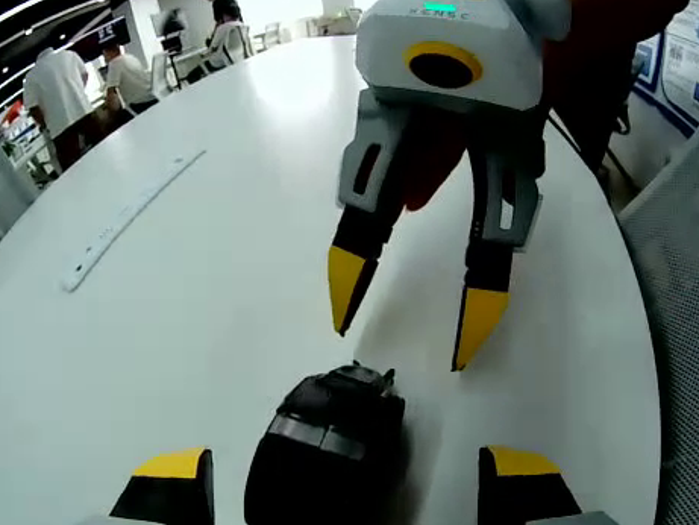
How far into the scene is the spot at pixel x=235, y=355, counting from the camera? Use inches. About 8.2 in
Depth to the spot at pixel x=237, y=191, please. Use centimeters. About 35.5 cm
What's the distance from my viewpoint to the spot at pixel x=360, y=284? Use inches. About 7.1 in
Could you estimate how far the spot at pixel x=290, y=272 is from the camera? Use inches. About 10.0 in
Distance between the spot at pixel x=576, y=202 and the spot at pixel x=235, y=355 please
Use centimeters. About 35.4 cm
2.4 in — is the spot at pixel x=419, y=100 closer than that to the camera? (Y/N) N
